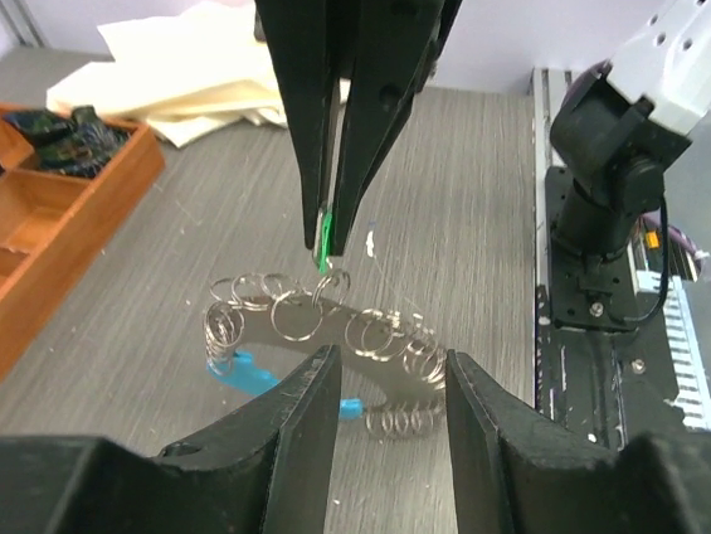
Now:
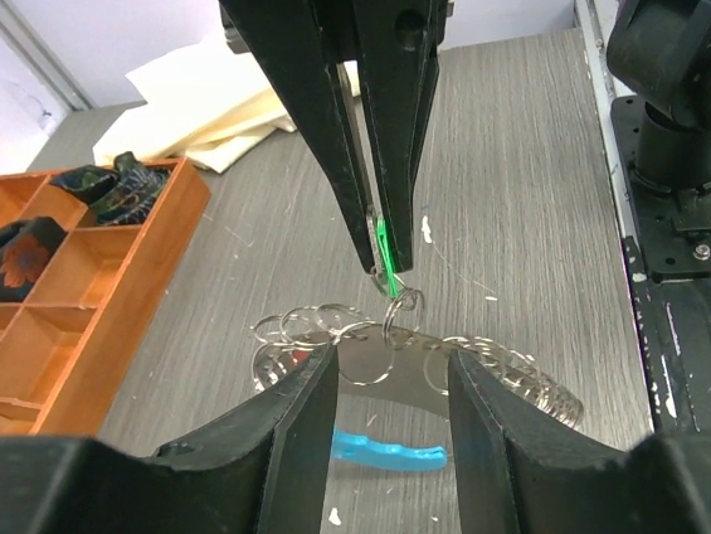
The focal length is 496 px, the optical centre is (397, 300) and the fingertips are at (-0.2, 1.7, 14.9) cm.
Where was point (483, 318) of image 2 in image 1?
[408, 331]
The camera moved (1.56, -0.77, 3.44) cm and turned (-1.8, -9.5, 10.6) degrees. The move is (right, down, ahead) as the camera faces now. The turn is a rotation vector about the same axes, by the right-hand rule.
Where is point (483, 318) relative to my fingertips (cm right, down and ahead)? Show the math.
Same point in image 1: (408, 331)
Lens distortion: small
Corrected for the turn = (408, 331) rotated by (1.8, 9.5, -10.6) degrees = (495, 306)
Disparity in x = 495 - 483 = 12 px
Pixels from centre = 495 - 397 = 98 px
Depth = (focal length * move right - pixels from centre * move ahead) / disparity = (496 * 1.56 - 98 * 3.44) / 12 = (773.76 - 337.12) / 12 = 436.64 / 12 = 36.4 cm
Right of the camera = (x - centre x) * depth / focal length = (483 - 397) * 36.4 / 496 = 6.3 cm
Down from the camera = (y - centre y) * depth / focal length = (318 - 300) * 36.4 / 496 = 1.3 cm
Offset = (right, down, depth) - fingertips = (6.3, 1.3, 36.4) - (-0.2, 1.7, 14.9) = (6.5, -0.4, 21.5) cm
Is that point where the fingertips would close? no
